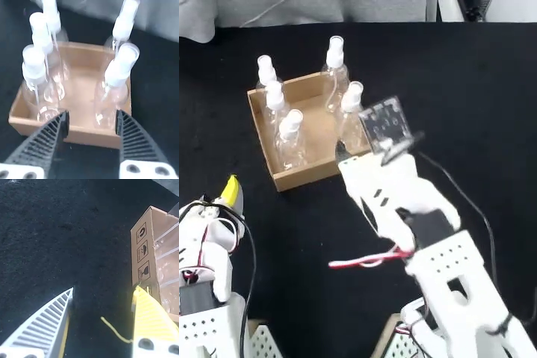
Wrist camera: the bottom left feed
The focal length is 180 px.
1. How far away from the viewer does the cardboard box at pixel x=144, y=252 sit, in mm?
Looks like 218 millimeters.
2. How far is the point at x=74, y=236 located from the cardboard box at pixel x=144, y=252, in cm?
roughly 9.5 centimeters
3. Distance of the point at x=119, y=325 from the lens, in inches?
Around 7.8 inches.
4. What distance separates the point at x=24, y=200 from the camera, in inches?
Somewhere near 9.3 inches.
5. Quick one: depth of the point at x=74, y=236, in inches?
I'd say 9.4 inches.
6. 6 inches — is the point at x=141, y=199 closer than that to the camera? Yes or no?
No
